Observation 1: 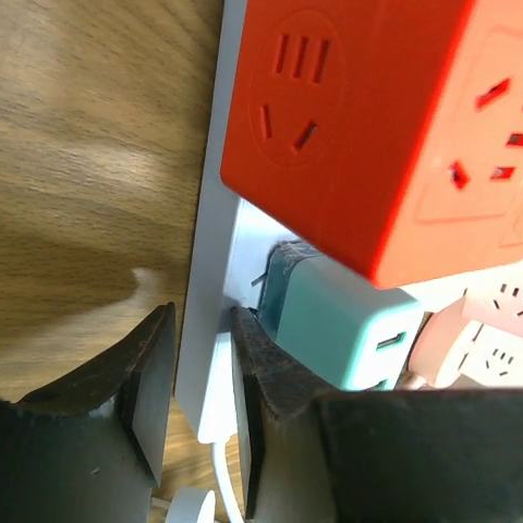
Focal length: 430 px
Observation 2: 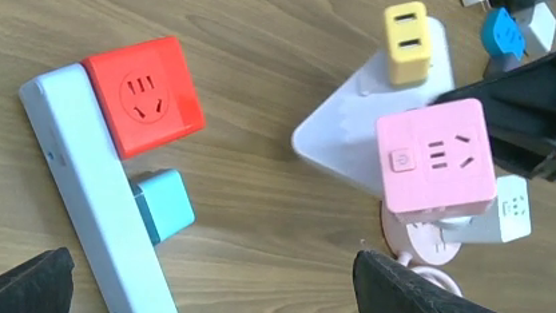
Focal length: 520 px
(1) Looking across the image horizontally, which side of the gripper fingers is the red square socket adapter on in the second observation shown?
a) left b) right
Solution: a) left
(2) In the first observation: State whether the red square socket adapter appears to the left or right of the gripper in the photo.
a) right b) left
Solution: a) right
